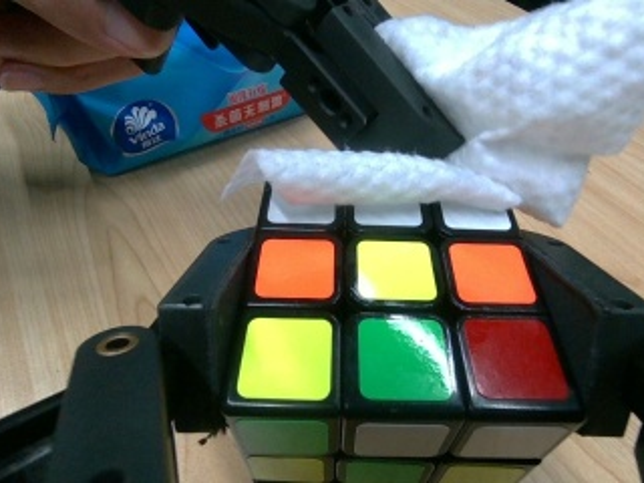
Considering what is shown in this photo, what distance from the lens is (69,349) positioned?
18.1cm

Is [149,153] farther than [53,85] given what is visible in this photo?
Yes

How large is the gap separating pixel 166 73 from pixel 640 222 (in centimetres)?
28.9

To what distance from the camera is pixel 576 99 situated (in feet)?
0.282

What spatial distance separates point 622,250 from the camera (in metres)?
0.240

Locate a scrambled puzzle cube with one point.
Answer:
[387, 327]

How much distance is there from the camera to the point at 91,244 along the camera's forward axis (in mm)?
217

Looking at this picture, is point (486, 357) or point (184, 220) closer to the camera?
point (486, 357)

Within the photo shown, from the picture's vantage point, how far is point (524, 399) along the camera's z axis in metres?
0.066

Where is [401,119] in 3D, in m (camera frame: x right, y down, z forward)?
(0.017, -0.026, 0.094)

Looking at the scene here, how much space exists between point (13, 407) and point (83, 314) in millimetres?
42

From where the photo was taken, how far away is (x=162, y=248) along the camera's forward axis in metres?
0.219

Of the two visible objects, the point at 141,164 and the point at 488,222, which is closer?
the point at 488,222

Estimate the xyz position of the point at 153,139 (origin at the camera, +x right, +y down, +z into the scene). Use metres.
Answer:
(-0.091, -0.055, 0.241)

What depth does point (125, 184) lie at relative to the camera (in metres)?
0.247

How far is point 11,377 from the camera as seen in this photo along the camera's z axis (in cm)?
17.2
